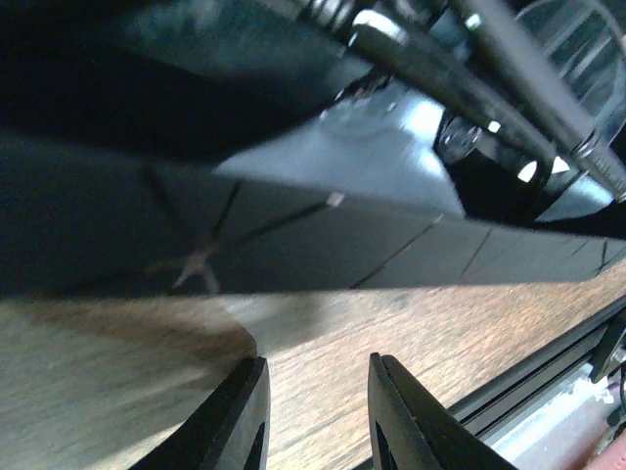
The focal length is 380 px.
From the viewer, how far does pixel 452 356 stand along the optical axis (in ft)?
0.519

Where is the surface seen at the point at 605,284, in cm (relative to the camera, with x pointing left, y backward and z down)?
(-17.9, -23.5, 2.8)

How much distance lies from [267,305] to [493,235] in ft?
0.164

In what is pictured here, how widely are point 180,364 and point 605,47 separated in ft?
0.374

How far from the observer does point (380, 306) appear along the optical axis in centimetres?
11.3

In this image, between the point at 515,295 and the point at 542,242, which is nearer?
the point at 542,242

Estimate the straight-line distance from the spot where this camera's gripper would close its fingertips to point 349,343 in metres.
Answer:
0.021

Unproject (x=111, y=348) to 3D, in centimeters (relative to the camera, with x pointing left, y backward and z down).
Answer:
(3.9, -7.2, 2.1)

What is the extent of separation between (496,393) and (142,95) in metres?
0.223

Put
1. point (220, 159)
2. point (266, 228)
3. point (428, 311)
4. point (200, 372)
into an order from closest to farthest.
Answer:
point (266, 228) < point (220, 159) < point (200, 372) < point (428, 311)

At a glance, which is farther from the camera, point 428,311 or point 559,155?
point 428,311

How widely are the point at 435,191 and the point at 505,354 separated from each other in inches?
6.29

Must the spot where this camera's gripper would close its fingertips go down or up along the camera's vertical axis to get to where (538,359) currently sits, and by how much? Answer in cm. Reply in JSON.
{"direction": "down", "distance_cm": 3.7}

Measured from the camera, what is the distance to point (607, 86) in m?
0.089

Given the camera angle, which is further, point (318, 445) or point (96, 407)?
point (318, 445)

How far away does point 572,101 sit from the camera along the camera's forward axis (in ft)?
0.223

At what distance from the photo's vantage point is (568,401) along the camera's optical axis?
31.3cm

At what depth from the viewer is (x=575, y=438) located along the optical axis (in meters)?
0.450

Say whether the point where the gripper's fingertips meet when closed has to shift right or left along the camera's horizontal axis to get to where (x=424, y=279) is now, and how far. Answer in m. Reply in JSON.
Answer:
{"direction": "right", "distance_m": 0.018}

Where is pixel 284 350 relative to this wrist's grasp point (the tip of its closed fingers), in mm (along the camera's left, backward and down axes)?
(9, -4, -6)

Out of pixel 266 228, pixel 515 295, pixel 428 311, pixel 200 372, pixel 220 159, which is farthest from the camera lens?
pixel 515 295

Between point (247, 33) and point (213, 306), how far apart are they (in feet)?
0.170

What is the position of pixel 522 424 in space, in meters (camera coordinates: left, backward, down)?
(-0.149, -0.274, 0.134)

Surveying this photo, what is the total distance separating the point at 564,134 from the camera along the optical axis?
0.072 m

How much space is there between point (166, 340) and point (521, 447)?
0.344 metres

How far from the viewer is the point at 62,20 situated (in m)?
0.047

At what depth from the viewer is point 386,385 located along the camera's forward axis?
0.075 m
